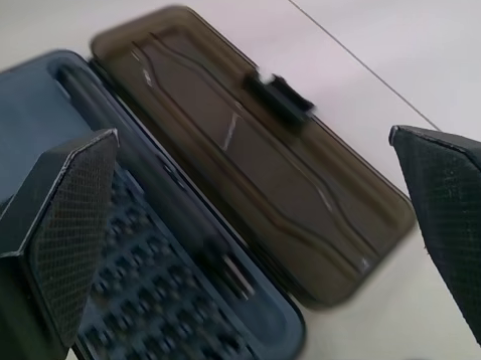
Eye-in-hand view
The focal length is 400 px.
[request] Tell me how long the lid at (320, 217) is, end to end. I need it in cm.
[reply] ~22.1 cm
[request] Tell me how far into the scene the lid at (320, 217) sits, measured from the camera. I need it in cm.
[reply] ~21.2 cm
